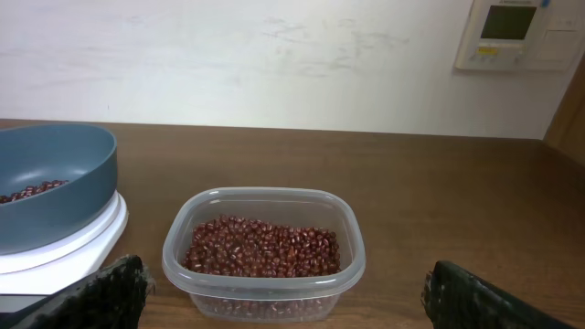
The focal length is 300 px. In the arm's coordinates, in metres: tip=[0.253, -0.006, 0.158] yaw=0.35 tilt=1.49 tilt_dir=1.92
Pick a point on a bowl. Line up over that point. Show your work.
Bowl: pixel (61, 152)
Where the gripper would land: below the image
Gap right in the image ≈ -0.275 m
Gap up in the image ≈ 0.248 m
Image right, in the arm's axes = (cos(yaw), sin(yaw)) = (cos(0.35), sin(0.35)) = (0.939, 0.343)
Image up, in the arm's axes = (-sin(yaw), cos(yaw)) = (-0.343, 0.939)
Move = gap right · image right + gap up · image up = -0.275 · (0.939, 0.343) + 0.248 · (-0.343, 0.939) = (-0.343, 0.139) m
New position = tip + move = (0.253, -0.006) + (-0.343, 0.139) = (-0.090, 0.133) m
Length of the move = √((-0.343)² + 0.139²) = 0.370 m
Already lined up (within 0.02 m)? 0.370 ≥ 0.02, so no
